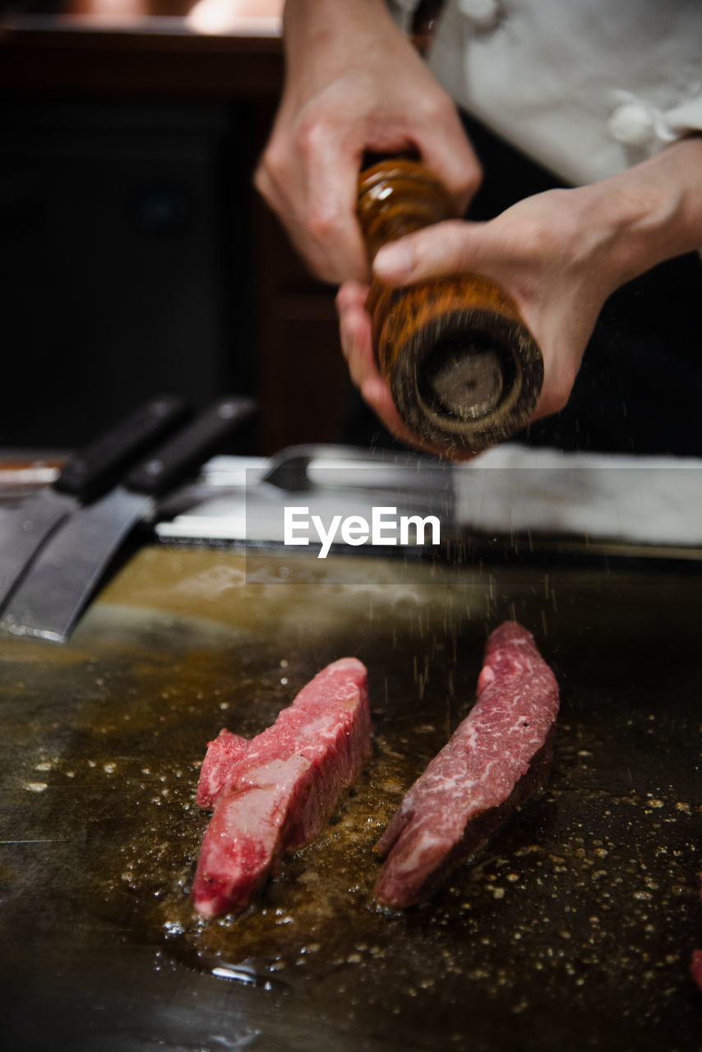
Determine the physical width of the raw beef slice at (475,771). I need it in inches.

Width-wise, the raw beef slice at (475,771) comes in at 1.3 in.

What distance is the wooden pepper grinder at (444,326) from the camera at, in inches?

From the viewpoint of this photo, the wooden pepper grinder at (444,326) is 19.8 in away.

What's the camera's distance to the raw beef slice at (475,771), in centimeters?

In camera coordinates, the raw beef slice at (475,771) has a depth of 53.4 cm.

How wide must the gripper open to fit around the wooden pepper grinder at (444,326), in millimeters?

For the wooden pepper grinder at (444,326), the width is 49 mm.

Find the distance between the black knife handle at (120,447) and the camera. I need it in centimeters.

From the viewpoint of this photo, the black knife handle at (120,447) is 75.7 cm away.

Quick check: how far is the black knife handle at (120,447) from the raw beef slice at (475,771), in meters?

The raw beef slice at (475,771) lies at a distance from the black knife handle at (120,447) of about 0.299 m.

